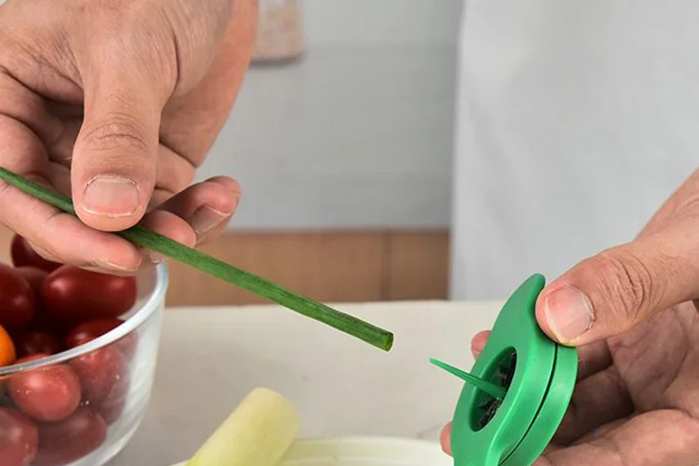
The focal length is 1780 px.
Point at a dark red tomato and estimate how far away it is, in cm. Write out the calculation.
Position in the image: (87, 294)
Opposite edges: (40, 293), (136, 295)
Size in the image = √((136 − 40)² + (295 − 293)²) = 96 px
Physical size ≈ 3.2 cm
Depth = focal length × physical size ÷ size in the image = 1780 × 3.2 ÷ 96 = 59.3 cm
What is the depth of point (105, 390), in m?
0.557
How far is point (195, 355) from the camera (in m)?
0.676
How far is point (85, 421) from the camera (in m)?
0.557
